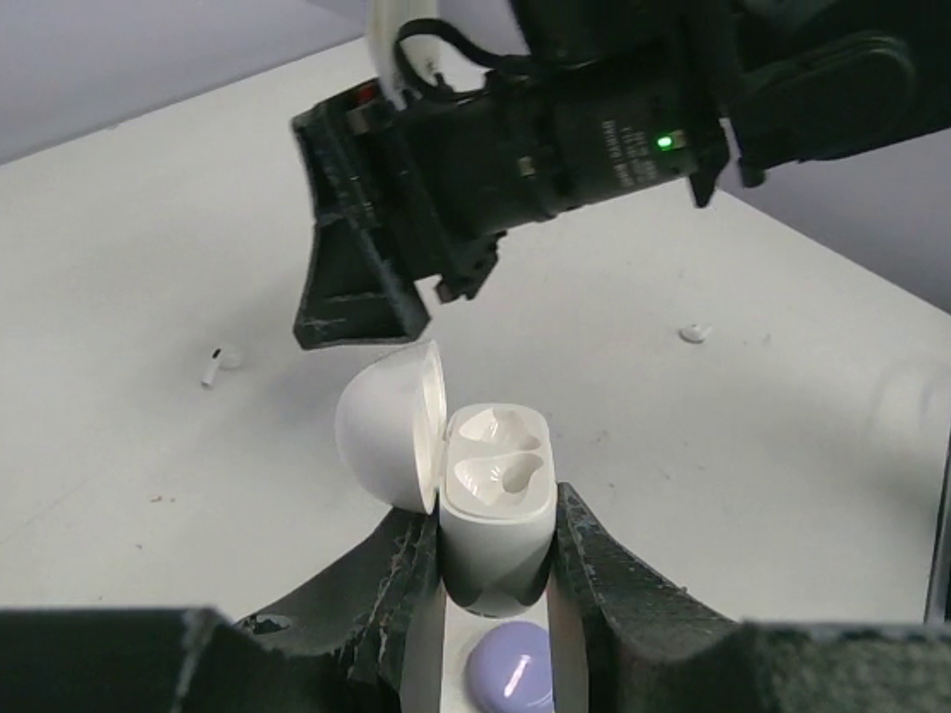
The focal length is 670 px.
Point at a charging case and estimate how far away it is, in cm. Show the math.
Position in the image: (481, 465)
Endpoints: (379, 359), (547, 569)
Span in the image = sqrt((547 - 379)^2 + (569 - 359)^2) = 269 px
Real span: about 4.8 cm
Depth = focal length * real span / span in the image = 670 * 4.8 / 269 = 12.0 cm
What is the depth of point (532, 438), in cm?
13.0
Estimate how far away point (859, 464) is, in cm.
50.3
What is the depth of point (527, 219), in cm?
28.5
